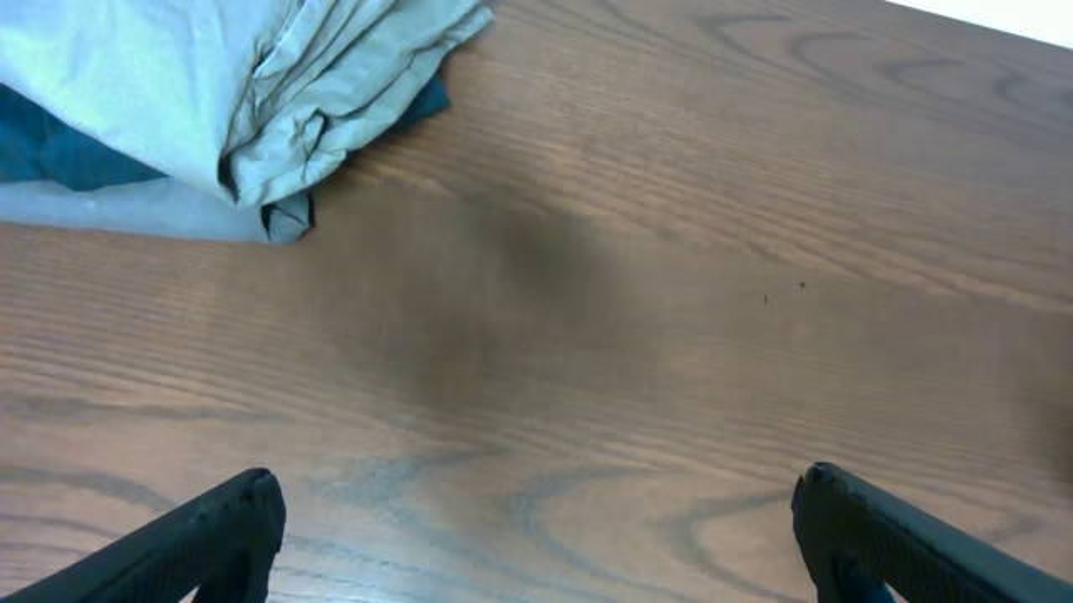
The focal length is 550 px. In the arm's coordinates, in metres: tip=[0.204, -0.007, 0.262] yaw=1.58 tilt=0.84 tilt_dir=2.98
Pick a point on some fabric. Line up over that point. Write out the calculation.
Fabric: at (232, 92)
Going straight down, the gripper lands at: (457, 505)
Offset right in the image ≈ -0.139 m
Offset up in the image ≈ 0.205 m
Image right, in the arm's axes = (cos(yaw), sin(yaw)) = (cos(1.58), sin(1.58)) = (-0.009, 1.000)
Image up, in the arm's axes = (-sin(yaw), cos(yaw)) = (-1.000, -0.009)
Move = offset right × image right + offset up × image up = -0.139 × (-0.009, 1.000) + 0.205 × (-1.000, -0.009) = (-0.204, -0.141) m
Goal = tip + move = (0.204, -0.007) + (-0.204, -0.141) = (0.000, -0.148) m
Distance to move = √((-0.204)² + (-0.141)²) = 0.248 m
Lined up before moving (within 0.02 m)? 0.248 ≥ 0.02, so no
